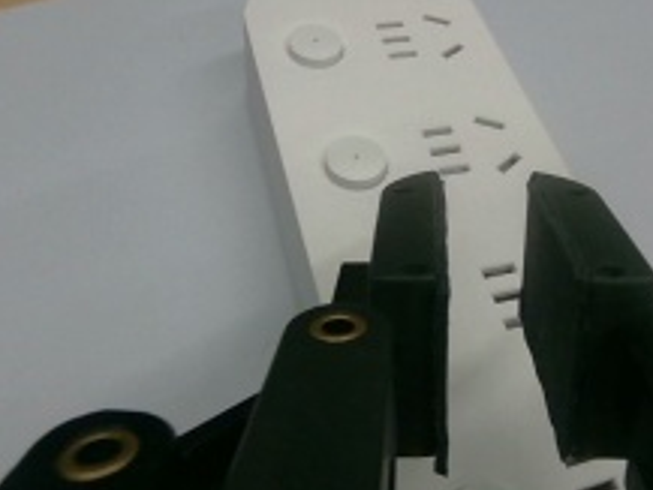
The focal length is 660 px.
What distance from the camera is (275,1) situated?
0.626ft

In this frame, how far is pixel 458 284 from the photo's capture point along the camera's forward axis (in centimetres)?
13.5

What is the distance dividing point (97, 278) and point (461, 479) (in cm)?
10.8

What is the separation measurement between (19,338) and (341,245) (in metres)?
0.081

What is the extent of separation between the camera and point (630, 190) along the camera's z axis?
0.640ft

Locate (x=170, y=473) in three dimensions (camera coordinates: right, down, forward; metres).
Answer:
(-0.014, 0.021, 0.064)

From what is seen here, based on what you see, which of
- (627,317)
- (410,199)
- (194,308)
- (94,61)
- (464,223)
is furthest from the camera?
(94,61)

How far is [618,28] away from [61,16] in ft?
0.661

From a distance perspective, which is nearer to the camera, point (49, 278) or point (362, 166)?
point (362, 166)

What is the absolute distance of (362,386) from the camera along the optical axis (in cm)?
6.7

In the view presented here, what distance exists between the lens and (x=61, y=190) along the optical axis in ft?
0.631

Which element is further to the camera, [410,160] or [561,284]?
[410,160]

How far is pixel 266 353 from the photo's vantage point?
0.163m

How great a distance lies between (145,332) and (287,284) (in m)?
0.036

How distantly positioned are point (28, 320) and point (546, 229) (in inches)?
5.11

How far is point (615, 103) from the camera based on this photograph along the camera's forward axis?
0.219 meters

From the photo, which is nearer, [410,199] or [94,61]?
[410,199]

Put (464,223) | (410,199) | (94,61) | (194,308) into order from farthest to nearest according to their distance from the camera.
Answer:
1. (94,61)
2. (194,308)
3. (464,223)
4. (410,199)

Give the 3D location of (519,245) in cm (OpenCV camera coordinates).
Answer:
(4.3, 0.0, 14.1)

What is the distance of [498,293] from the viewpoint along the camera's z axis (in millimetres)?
134

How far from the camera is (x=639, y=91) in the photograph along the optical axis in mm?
223

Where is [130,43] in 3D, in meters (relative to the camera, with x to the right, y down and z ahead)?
(-0.062, -0.066, 0.228)

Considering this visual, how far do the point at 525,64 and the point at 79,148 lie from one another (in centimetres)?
14.9
